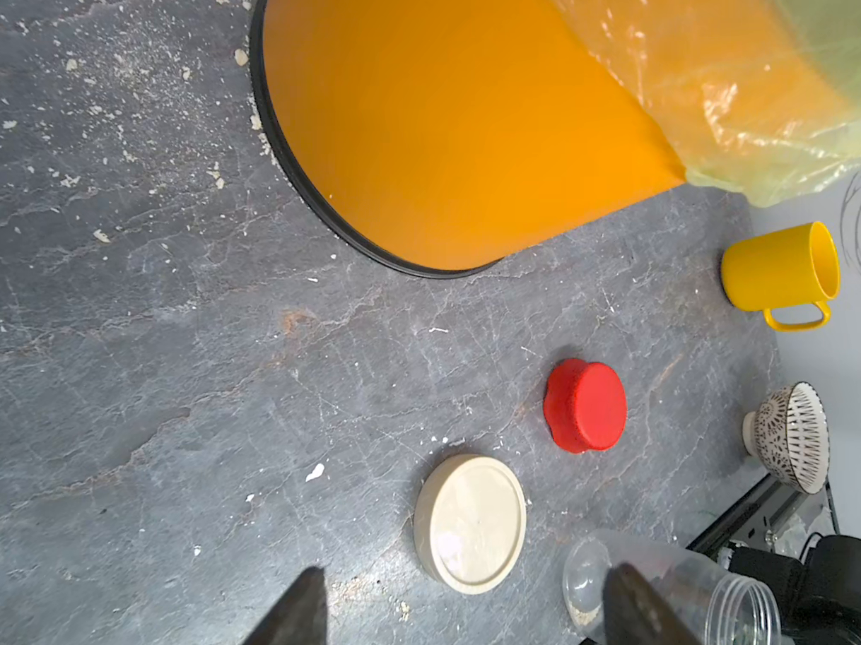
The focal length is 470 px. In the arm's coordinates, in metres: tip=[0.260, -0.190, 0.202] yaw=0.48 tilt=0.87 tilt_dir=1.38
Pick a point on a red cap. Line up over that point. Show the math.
Red cap: pixel (586, 396)
Spot straight below the gripper: (246, 471)
Gap right in the image ≈ 0.235 m
Gap up in the image ≈ 0.037 m
Image right, in the arm's axes = (cos(yaw), sin(yaw)) = (cos(0.48), sin(0.48)) = (0.887, 0.462)
Image up, in the arm's axes = (-sin(yaw), cos(yaw)) = (-0.462, 0.887)
Move = gap right × image right + gap up × image up = 0.235 × (0.887, 0.462) + 0.037 × (-0.462, 0.887) = (0.191, 0.141) m
Target = tip + move = (0.260, -0.190) + (0.191, 0.141) = (0.451, -0.049) m
Distance to move = √(0.191² + 0.141²) = 0.237 m
Lined up already (within 0.02 m)? 0.237 ≥ 0.02, so no
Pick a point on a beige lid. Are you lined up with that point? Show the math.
Beige lid: pixel (473, 505)
Spot straight below the gripper: (246, 471)
Gap right in the image ≈ 0.135 m
Gap up in the image ≈ -0.029 m
Image right, in the arm's axes = (cos(yaw), sin(yaw)) = (cos(0.48), sin(0.48)) = (0.887, 0.462)
Image up, in the arm's axes = (-sin(yaw), cos(yaw)) = (-0.462, 0.887)
Move = gap right × image right + gap up × image up = 0.135 × (0.887, 0.462) + (-0.029) × (-0.462, 0.887) = (0.133, 0.037) m
Target = tip + move = (0.260, -0.190) + (0.133, 0.037) = (0.393, -0.153) m
Distance to move = √(0.133² + 0.037²) = 0.138 m
Lined up (within 0.02 m)? 0.138 ≥ 0.02, so no
